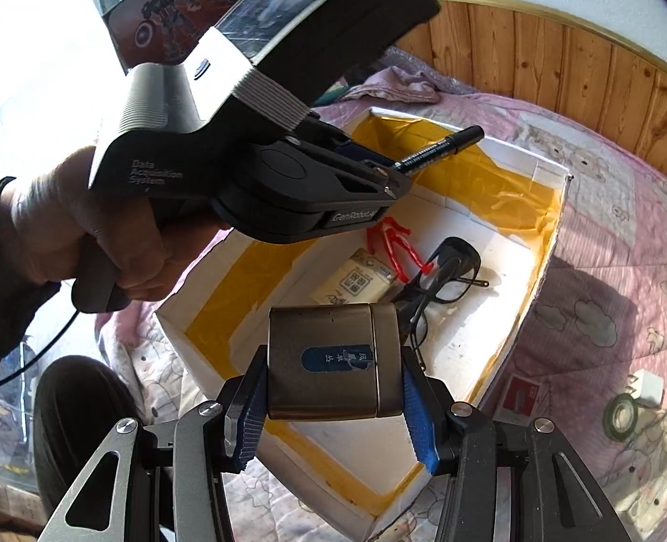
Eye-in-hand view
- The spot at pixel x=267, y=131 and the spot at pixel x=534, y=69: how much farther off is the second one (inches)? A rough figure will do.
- Approx. 11 in
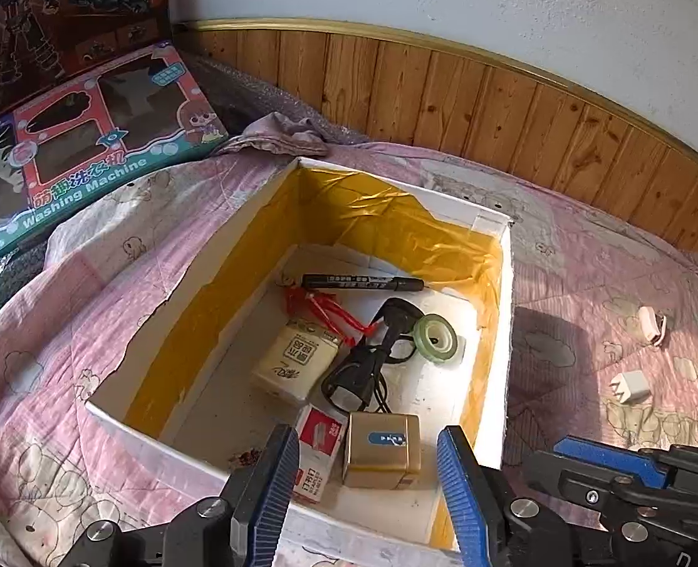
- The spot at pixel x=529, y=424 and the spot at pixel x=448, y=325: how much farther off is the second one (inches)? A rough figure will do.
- Approx. 2 in
